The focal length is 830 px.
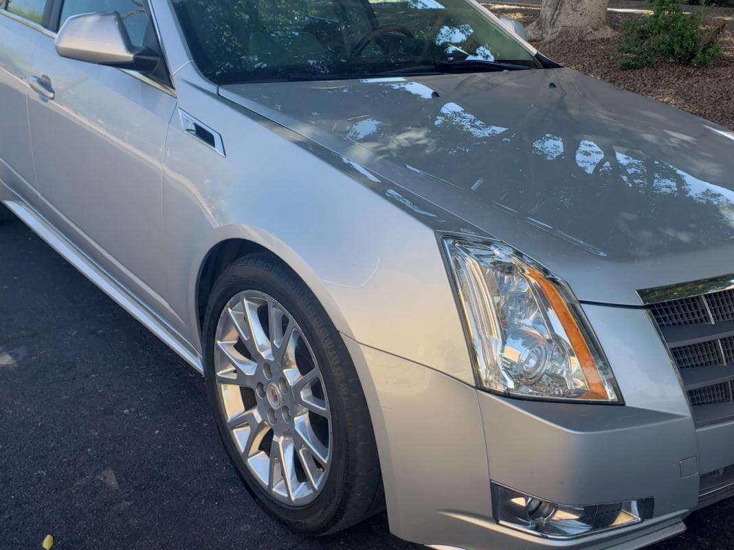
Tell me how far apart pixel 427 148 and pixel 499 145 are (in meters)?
0.26

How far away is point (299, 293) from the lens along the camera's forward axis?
237 cm

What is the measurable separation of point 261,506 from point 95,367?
130 cm

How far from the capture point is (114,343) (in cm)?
392

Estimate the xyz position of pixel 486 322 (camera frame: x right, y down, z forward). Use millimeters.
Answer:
(295, 116, 2027)

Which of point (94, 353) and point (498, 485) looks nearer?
point (498, 485)

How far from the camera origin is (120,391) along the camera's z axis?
352 cm

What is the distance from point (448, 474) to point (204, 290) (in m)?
1.21

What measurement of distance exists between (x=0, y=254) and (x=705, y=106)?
5.61 m

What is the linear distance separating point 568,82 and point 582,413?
207cm

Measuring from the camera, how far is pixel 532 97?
325 centimetres

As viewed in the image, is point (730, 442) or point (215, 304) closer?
point (730, 442)

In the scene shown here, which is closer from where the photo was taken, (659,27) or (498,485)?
(498,485)

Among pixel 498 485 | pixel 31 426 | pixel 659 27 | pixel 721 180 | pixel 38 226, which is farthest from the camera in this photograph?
pixel 659 27

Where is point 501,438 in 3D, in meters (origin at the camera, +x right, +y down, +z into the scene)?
(0.32, 0.39, 1.99)

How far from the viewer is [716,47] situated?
8337mm

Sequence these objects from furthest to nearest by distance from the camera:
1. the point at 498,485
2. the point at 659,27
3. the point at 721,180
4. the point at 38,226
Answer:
the point at 659,27 → the point at 38,226 → the point at 721,180 → the point at 498,485

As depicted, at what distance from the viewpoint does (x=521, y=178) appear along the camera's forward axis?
2.43 meters

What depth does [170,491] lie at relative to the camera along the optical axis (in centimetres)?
291

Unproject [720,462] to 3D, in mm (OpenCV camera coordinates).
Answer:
(918, 487, 2124)

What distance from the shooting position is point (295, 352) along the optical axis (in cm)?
255

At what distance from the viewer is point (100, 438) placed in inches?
126

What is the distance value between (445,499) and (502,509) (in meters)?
0.15
